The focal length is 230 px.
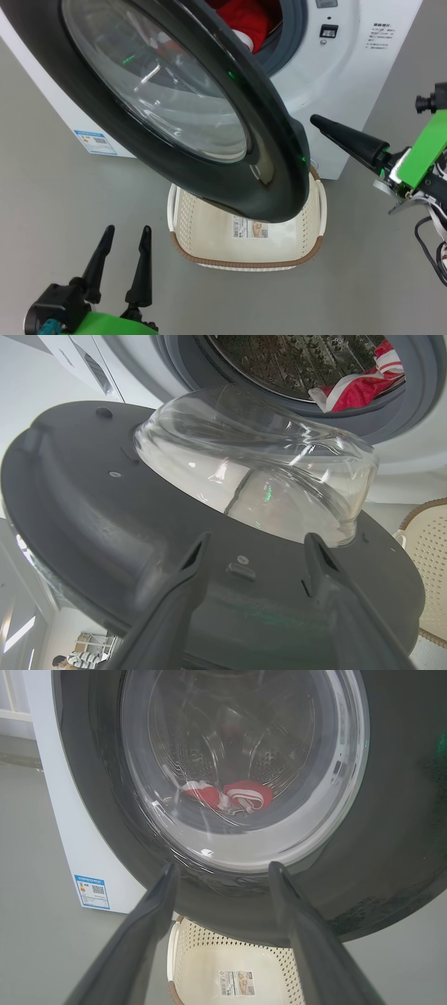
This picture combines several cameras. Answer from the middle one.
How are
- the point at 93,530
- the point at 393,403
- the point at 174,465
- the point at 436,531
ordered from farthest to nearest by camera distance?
the point at 436,531 → the point at 393,403 → the point at 174,465 → the point at 93,530

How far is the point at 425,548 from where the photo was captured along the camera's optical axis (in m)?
0.394

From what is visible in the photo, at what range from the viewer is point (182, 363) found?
1.026 ft

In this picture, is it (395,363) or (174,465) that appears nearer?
(174,465)

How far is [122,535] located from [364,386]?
0.379 metres

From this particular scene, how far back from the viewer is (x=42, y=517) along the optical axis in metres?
0.129

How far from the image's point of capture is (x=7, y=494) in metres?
0.136

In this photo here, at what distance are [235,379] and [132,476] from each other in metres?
0.313

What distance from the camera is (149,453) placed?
0.604 feet

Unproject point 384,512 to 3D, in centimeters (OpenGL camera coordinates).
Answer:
(45.7, -2.8, -59.5)

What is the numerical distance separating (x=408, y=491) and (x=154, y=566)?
0.536 metres

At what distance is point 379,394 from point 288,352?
22.8 cm

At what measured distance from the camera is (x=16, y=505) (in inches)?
5.16

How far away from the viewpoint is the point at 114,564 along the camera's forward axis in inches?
4.66

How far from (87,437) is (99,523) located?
0.300ft

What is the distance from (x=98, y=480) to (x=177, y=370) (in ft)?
0.821

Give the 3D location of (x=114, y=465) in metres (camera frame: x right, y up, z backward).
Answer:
(-0.074, 0.025, -0.165)

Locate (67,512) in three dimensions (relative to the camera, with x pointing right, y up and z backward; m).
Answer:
(-0.084, -0.005, -0.133)

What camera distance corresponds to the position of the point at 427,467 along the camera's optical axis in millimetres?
303

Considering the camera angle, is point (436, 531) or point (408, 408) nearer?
point (408, 408)

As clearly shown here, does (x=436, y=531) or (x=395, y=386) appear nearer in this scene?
(x=395, y=386)

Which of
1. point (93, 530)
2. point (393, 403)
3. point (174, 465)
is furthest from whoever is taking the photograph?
point (393, 403)

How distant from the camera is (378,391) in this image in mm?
313
